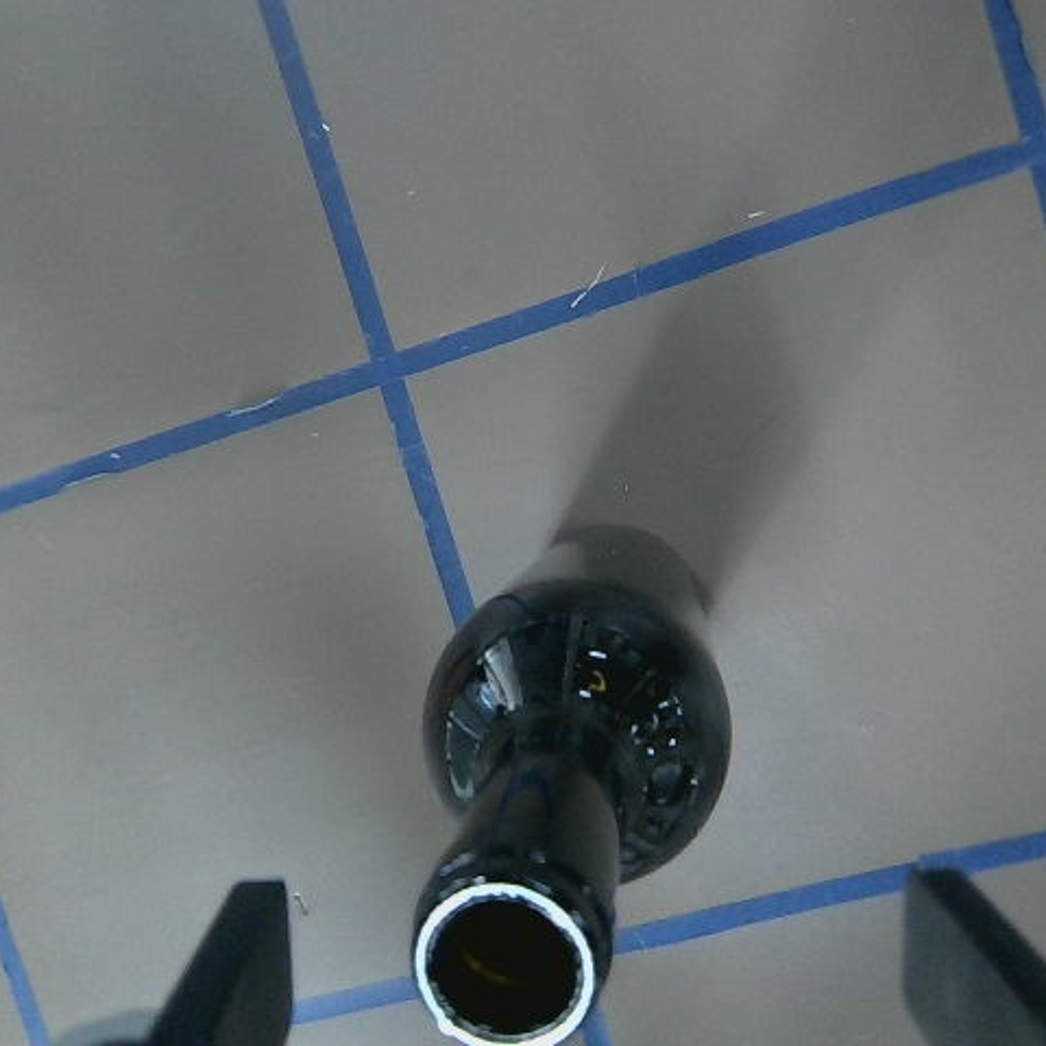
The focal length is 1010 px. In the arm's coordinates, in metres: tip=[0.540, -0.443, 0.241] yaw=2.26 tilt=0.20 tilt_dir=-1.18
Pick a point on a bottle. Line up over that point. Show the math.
Bottle: pixel (574, 755)
Going straight down, the gripper lands at: (595, 881)
Error right in the picture ≈ -0.009 m
Error up in the picture ≈ 0.009 m
Picture right, in the arm's axes = (cos(yaw), sin(yaw)) = (cos(2.26), sin(2.26)) = (-0.636, 0.772)
Picture up, in the arm's axes = (-sin(yaw), cos(yaw)) = (-0.772, -0.636)
Move = error right · picture right + error up · picture up = -0.009 · (-0.636, 0.772) + 0.009 · (-0.772, -0.636) = (-0.001, -0.013) m
New position = tip + move = (0.540, -0.443) + (-0.001, -0.013) = (0.539, -0.456) m
Length of the move = √((-0.001)² + (-0.013)²) = 0.013 m
Lined up already (within 0.02 m)? 0.013 < 0.02, so yes
